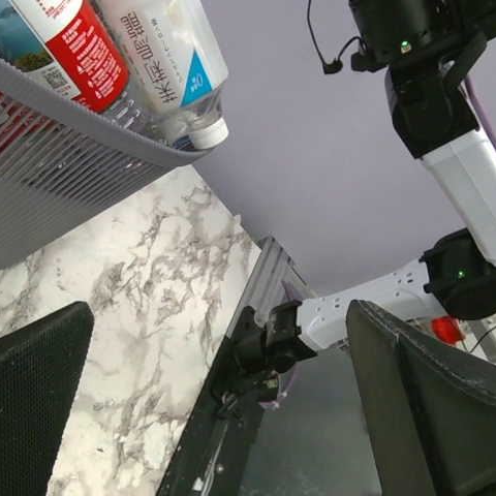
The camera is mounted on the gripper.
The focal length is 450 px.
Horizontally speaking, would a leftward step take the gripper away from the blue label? No
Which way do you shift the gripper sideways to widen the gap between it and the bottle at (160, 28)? right
